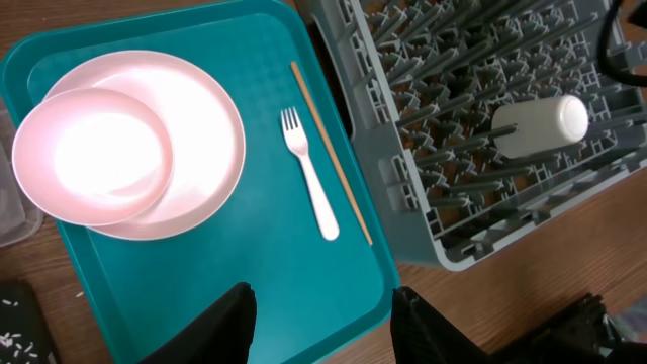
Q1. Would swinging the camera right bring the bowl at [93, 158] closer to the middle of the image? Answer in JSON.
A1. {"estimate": "no"}

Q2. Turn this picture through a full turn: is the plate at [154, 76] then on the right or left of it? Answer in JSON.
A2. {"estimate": "left"}

